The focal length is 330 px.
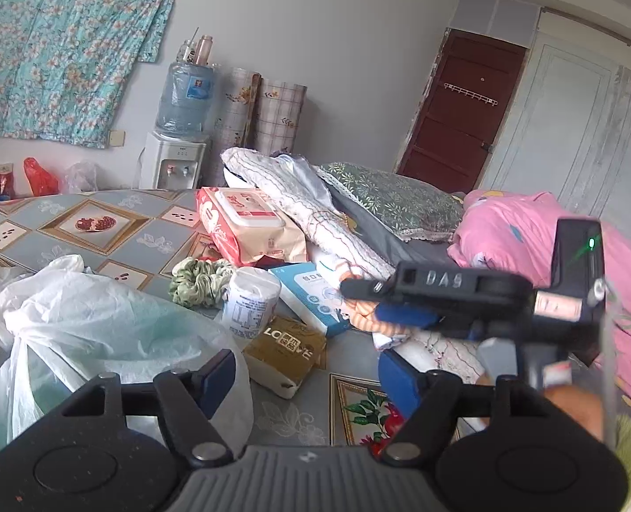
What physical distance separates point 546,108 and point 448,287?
2.592 metres

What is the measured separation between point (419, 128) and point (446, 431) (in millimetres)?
2999

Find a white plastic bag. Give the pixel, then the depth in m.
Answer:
(96, 330), 0.135 m

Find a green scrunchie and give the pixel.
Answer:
[198,282]

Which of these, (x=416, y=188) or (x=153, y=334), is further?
(x=416, y=188)

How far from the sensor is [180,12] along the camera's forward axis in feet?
3.995

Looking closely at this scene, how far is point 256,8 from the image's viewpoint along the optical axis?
1.431 meters

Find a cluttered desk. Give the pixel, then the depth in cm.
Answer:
(83,238), 35.3 cm

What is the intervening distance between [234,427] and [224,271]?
20.9cm

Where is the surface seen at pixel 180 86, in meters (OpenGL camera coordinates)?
(-0.619, 0.805, -1.305)

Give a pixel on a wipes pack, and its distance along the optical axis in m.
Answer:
(246, 229), 0.411 m

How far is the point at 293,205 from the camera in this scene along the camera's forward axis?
484 millimetres

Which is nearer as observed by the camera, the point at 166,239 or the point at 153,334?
the point at 153,334

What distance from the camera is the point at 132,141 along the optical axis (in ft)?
4.810

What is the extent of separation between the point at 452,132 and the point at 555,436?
2868mm

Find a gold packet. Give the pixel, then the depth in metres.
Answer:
[286, 352], 0.272 metres

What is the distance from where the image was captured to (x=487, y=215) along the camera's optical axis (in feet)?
2.087

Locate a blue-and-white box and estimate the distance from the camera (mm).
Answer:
(312, 295), 374 mm

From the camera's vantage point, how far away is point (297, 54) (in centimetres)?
173.3

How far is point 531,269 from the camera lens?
0.585 metres

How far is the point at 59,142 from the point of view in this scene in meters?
1.185

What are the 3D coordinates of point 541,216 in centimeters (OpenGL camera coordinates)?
(53.4, 10.3, -64.7)
